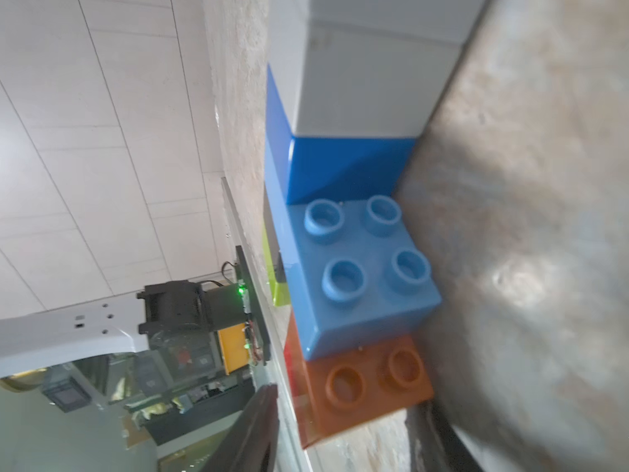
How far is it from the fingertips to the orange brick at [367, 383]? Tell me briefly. Straight-line range from the fingertips to the orange brick at [367, 383]: 2.6 centimeters.
